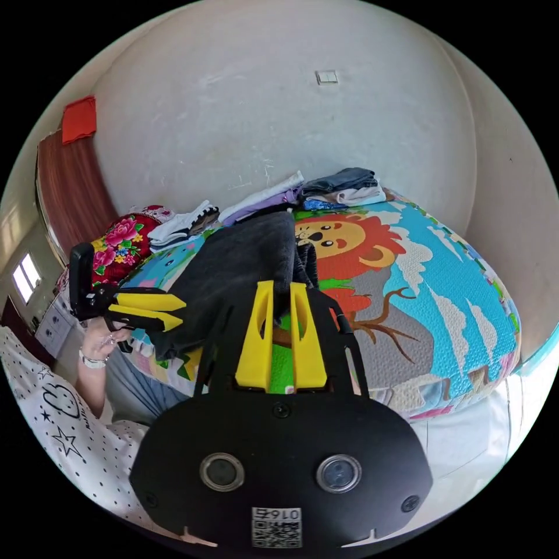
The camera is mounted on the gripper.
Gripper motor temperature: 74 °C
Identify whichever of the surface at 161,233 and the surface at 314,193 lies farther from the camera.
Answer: The surface at 161,233 sits farther back.
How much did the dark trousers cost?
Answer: Can't tell from the photo.
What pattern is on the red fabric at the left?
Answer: Pink flowers with green leaves.
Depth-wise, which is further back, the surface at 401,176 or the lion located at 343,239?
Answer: The surface at 401,176.
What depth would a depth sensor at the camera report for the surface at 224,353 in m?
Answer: Close to 0.068 m.
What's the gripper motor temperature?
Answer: 74 °C.
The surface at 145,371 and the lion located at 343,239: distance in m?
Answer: Looks like 0.601 m.
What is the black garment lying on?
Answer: The black garment is lying on the bed with the colorful cartoon cover.
